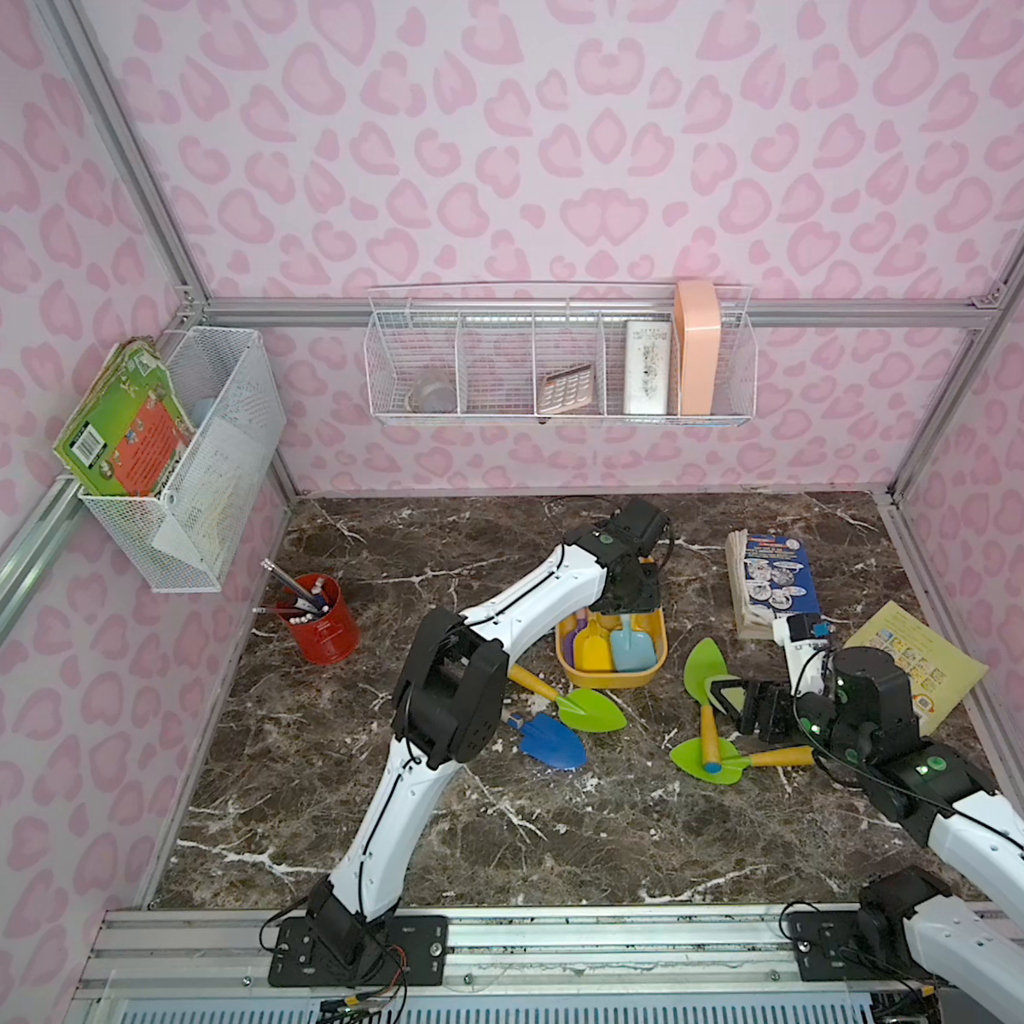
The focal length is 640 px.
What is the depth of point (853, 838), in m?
0.83
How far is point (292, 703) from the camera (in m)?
0.96
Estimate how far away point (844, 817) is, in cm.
85.0
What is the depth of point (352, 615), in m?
1.06
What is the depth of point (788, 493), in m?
1.23
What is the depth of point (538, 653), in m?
1.01
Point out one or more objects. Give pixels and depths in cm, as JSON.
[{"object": "thick blue cover book", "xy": [771, 577], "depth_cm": 107.3}, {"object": "round green trowel yellow handle", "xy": [689, 754], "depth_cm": 89.4}, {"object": "narrow green trowel yellow handle", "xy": [706, 661], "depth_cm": 98.5}, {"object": "blue shovel wooden handle", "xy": [547, 738], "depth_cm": 91.8}, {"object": "red pen cup", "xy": [311, 605], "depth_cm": 97.4}]
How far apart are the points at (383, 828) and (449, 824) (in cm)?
24.3
